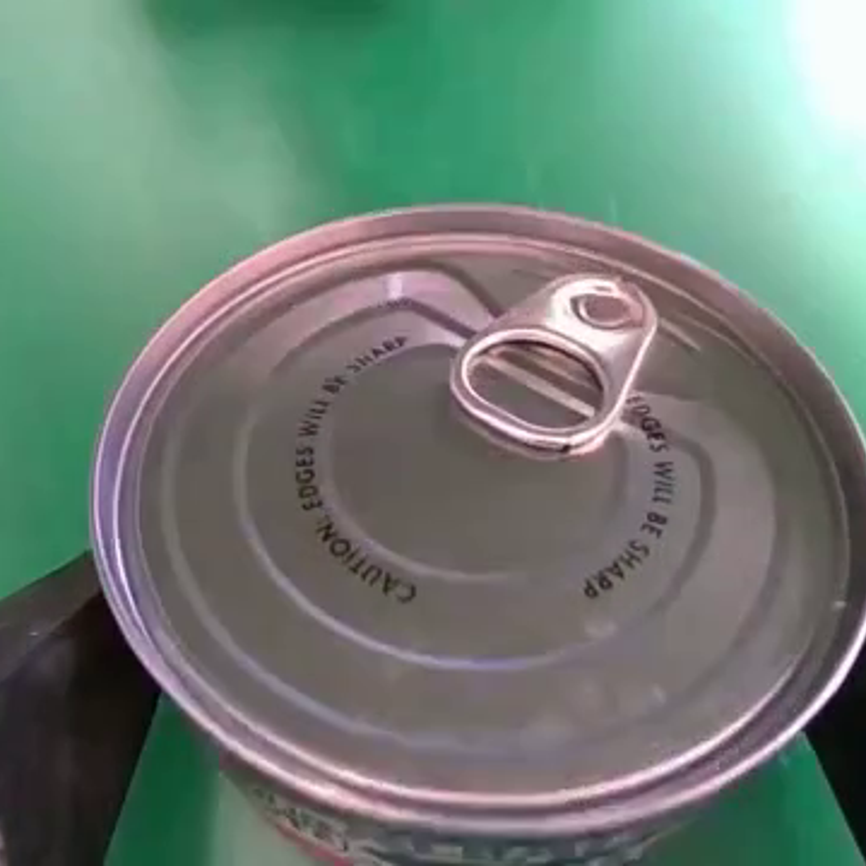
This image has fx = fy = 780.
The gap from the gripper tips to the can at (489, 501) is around 3 cm.
